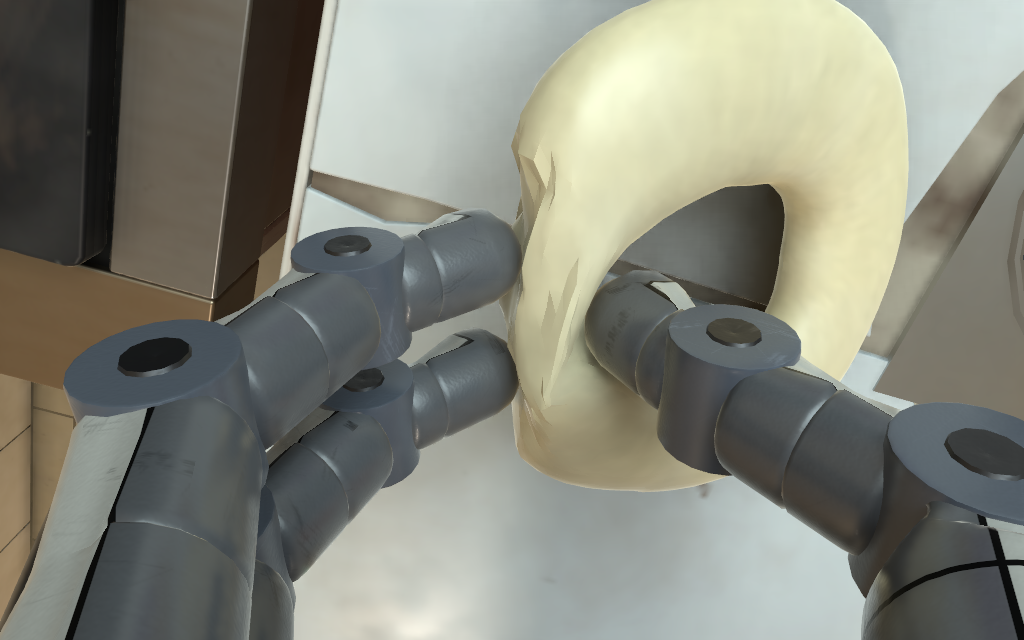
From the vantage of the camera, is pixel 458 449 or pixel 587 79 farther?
pixel 458 449

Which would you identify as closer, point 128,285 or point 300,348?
point 300,348

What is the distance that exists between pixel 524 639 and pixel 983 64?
19.8 cm

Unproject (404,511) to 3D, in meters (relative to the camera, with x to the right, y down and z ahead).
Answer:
(-0.031, 0.056, 0.211)

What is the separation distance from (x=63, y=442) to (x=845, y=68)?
146.9 cm

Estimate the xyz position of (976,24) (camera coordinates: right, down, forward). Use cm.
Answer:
(9.7, -6.1, 15.1)

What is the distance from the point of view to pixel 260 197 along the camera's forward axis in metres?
0.210

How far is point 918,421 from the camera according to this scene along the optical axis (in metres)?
0.084

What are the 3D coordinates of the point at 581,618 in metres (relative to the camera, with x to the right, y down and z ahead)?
(0.022, 0.093, 0.225)

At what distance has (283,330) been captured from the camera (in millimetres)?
86

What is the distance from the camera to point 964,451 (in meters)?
0.078

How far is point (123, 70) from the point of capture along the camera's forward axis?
0.172 m

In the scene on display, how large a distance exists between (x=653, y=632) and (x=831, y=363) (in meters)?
0.116

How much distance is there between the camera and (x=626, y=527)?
210mm

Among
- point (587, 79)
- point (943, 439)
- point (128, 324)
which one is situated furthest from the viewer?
point (128, 324)

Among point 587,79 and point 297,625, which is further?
point 297,625

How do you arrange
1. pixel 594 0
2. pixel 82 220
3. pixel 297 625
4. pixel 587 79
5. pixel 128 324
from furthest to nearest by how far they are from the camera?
1. pixel 297 625
2. pixel 128 324
3. pixel 82 220
4. pixel 594 0
5. pixel 587 79

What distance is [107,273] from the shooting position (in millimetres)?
194

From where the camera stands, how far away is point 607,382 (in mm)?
127

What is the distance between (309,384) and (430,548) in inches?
5.58

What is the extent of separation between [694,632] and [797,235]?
13.9cm

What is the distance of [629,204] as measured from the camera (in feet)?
0.363

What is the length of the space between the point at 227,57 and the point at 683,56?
0.370 ft
